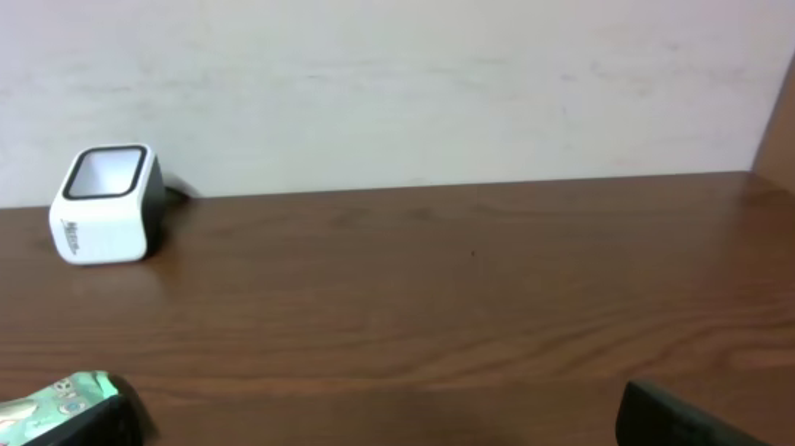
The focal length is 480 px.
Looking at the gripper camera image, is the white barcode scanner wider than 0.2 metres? Nope.
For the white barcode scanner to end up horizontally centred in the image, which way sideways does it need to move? Right.
